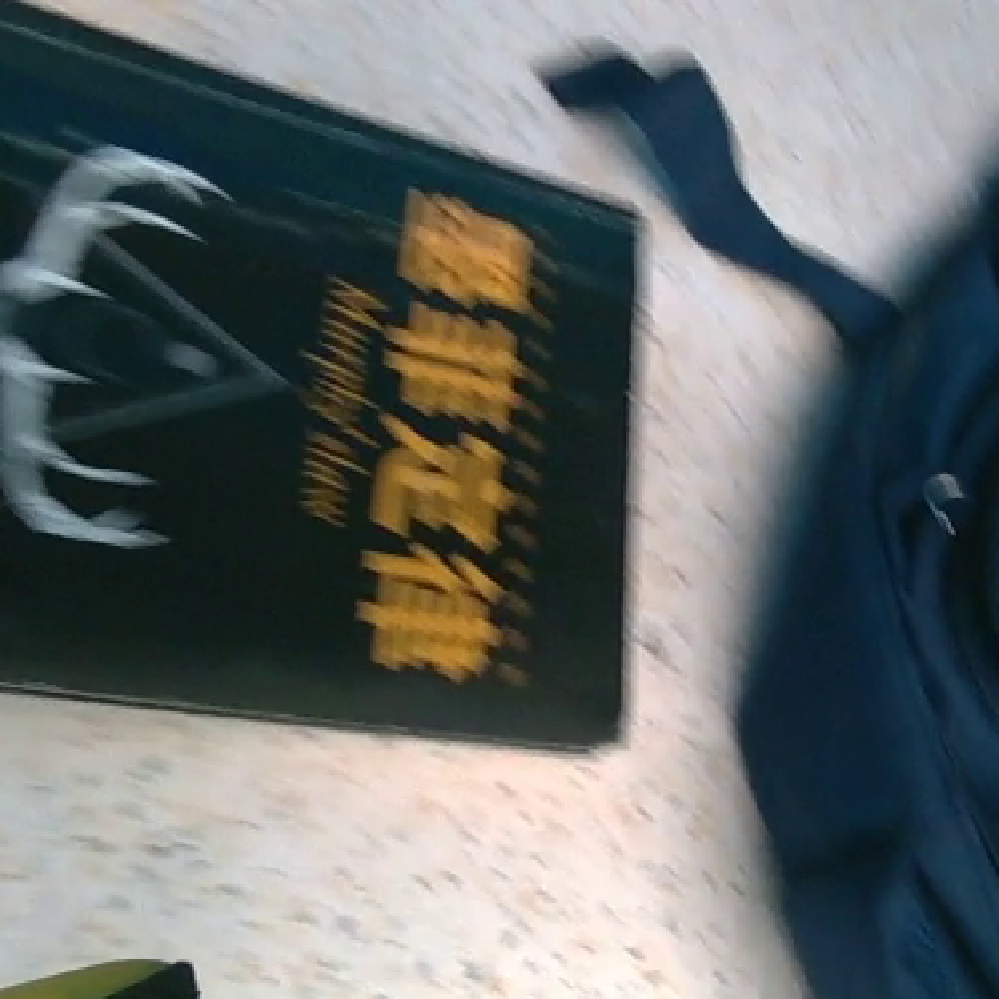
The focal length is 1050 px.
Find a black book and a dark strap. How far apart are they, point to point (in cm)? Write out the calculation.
Black book: pixel (217, 387), depth ≈ 22.2 cm
Dark strap: pixel (672, 107), depth ≈ 30.0 cm
Gap in the image plane ≈ 14.1 cm
Depth gap = 30.0 - 22.2 = 7.8 cm
Straight-line distance = √(gap in the image plane² + depth gap²) = √(14.1² + 7.8²) = 16.1 cm
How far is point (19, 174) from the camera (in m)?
0.215
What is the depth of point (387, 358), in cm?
24.1
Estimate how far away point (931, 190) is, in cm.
34.4
